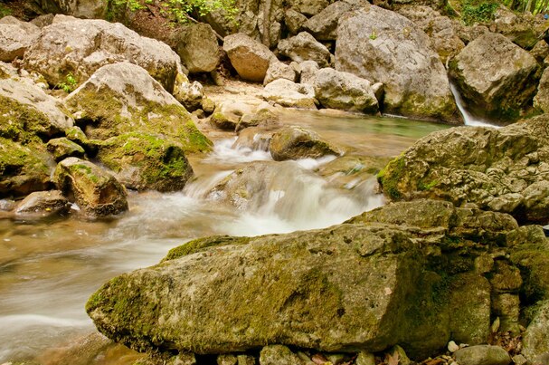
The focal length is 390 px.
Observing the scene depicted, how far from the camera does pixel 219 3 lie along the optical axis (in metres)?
14.6

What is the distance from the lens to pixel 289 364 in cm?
225

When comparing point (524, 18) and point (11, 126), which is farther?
point (524, 18)

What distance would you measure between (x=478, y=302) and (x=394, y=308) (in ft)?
2.45

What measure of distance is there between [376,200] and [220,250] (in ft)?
13.0

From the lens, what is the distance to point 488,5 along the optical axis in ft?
70.0

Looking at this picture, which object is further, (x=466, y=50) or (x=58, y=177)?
(x=466, y=50)

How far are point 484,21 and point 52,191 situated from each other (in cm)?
2233

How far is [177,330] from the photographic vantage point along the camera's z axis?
2.43 meters

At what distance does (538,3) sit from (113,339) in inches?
1441

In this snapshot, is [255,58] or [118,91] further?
[255,58]

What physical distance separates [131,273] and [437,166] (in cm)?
443

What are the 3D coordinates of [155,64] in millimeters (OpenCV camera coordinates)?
(-3376, -3325, 11156)

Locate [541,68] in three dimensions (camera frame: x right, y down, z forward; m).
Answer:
(9.46, -4.04, 13.94)

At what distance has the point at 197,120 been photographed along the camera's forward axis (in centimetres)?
1186

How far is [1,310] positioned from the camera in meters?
3.65

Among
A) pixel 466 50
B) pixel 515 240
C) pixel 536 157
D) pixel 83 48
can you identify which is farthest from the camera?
pixel 466 50

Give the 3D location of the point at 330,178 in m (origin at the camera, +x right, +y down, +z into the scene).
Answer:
(1.05, -0.07, 7.36)

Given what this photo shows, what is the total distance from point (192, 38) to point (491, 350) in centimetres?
1604

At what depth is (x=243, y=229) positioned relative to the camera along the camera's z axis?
19.9 ft

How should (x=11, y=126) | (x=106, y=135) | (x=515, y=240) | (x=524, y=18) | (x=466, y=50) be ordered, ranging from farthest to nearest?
(x=524, y=18)
(x=466, y=50)
(x=106, y=135)
(x=11, y=126)
(x=515, y=240)

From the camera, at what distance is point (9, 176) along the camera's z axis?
19.6ft

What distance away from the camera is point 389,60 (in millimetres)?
16474
